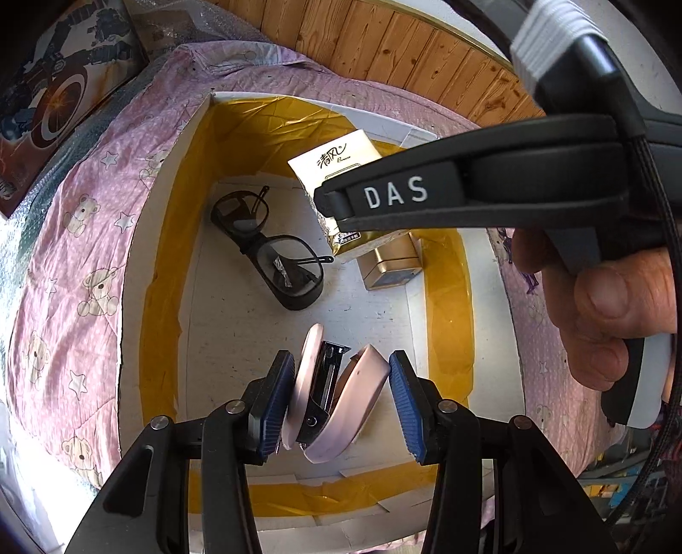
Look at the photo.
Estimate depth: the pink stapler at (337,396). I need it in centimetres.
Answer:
About 10.5 cm.
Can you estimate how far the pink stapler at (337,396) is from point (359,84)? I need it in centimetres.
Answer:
About 63.0 cm.
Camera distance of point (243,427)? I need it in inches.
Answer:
About 2.8 in.
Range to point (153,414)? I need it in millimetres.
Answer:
About 114 mm.
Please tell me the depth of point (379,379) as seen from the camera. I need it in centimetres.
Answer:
About 10.6 cm.
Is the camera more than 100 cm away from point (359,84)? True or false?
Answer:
False.
